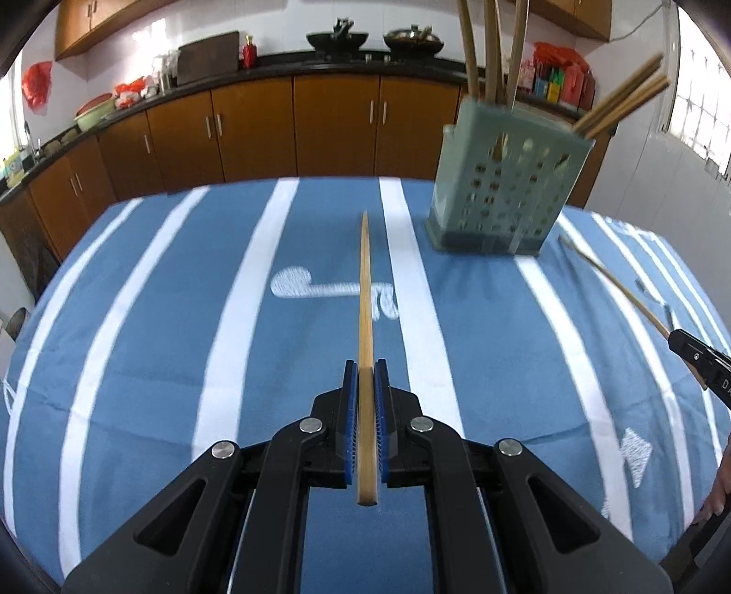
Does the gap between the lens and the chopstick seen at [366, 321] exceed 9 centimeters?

Yes

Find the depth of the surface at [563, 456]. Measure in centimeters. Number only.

13.1

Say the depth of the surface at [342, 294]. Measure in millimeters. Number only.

217

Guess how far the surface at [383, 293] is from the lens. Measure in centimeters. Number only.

21.9

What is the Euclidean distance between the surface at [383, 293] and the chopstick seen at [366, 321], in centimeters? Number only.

7.6

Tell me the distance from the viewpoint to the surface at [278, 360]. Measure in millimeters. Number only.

175

